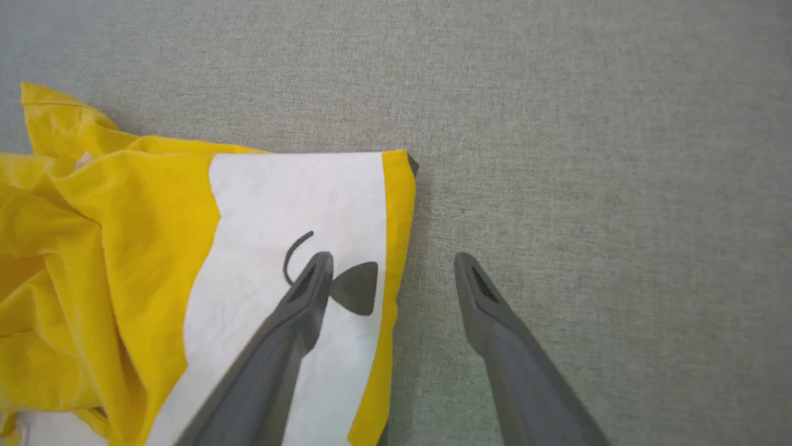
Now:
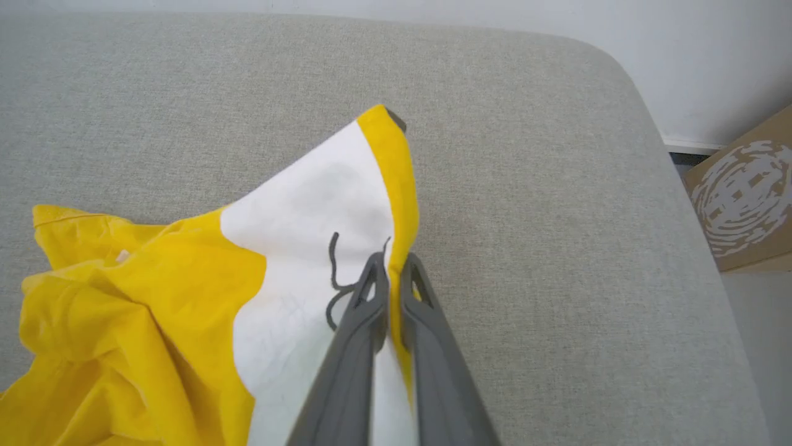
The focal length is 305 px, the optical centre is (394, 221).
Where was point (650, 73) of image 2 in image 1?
out of view
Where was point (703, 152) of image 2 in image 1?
out of view
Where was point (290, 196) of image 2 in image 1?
moved
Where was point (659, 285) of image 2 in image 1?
out of view
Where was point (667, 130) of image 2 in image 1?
out of view
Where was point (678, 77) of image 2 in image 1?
out of view
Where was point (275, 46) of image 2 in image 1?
out of view
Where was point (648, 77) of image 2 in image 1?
out of view
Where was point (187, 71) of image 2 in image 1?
out of view
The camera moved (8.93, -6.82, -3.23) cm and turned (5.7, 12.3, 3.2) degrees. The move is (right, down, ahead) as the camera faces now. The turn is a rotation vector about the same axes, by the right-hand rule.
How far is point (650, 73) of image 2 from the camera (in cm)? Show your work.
In image 1: out of view, so can't triangulate
Estimated depth ~ 51.5 cm
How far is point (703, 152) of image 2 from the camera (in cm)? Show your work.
In image 1: out of view, so can't triangulate
Estimated depth ~ 65.9 cm
